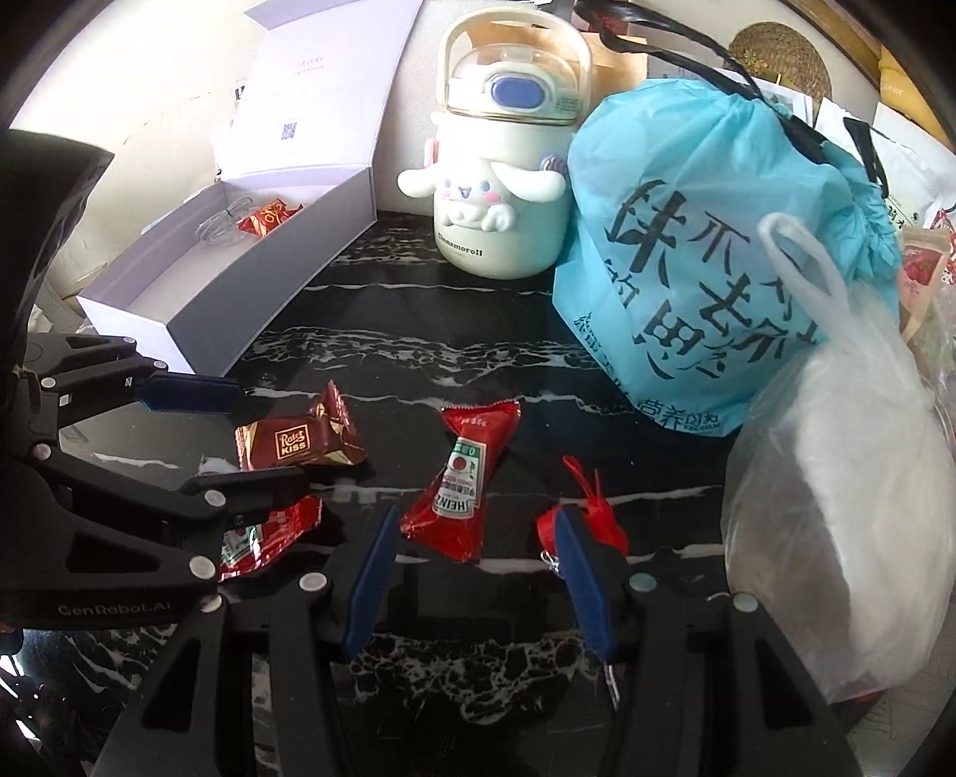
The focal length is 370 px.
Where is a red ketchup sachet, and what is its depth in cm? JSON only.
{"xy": [446, 519], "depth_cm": 14.3}
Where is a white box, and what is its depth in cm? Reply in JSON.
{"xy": [194, 303], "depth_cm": 15.2}
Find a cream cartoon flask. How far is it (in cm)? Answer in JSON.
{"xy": [512, 103], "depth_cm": 13.9}
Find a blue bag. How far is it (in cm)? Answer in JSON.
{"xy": [668, 287], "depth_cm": 12.0}
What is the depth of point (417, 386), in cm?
19.5
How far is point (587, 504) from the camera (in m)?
0.160
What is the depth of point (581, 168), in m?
0.139
